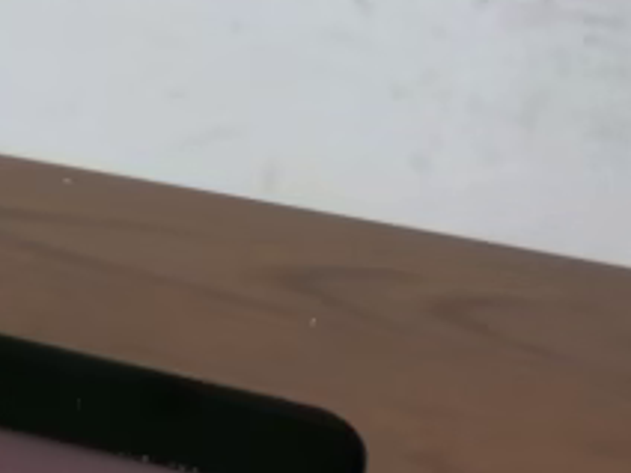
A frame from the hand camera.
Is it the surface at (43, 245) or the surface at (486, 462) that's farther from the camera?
The surface at (43, 245).
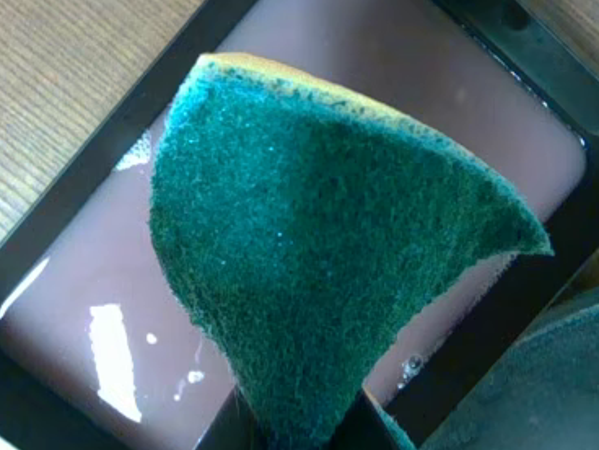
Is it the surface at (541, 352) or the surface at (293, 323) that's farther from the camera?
The surface at (541, 352).
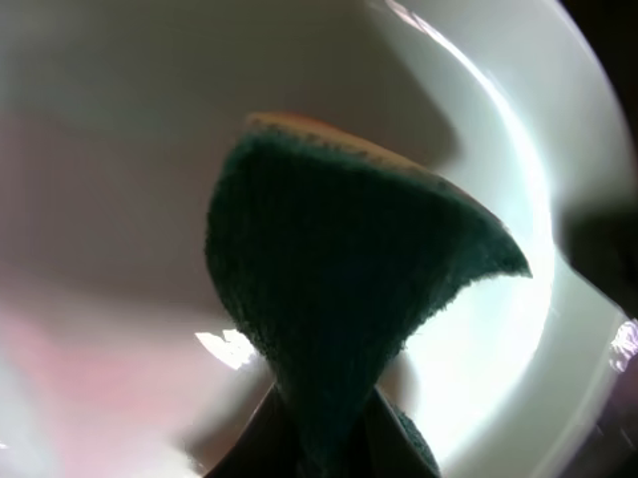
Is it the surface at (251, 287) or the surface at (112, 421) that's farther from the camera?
The surface at (112, 421).
